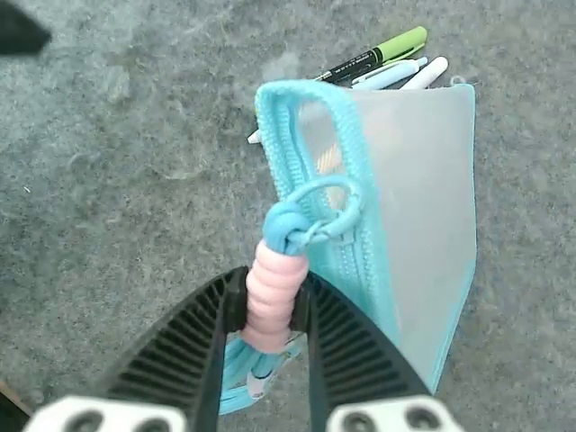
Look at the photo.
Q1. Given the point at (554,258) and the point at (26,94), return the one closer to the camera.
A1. The point at (26,94)

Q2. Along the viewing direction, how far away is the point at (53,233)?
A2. 25.6 cm

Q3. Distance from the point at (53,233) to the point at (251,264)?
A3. 12.5 cm

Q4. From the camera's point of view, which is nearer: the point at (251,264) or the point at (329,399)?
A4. The point at (329,399)

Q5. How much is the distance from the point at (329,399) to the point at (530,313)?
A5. 28.1 cm

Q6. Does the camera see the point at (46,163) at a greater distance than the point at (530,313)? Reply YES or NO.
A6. NO

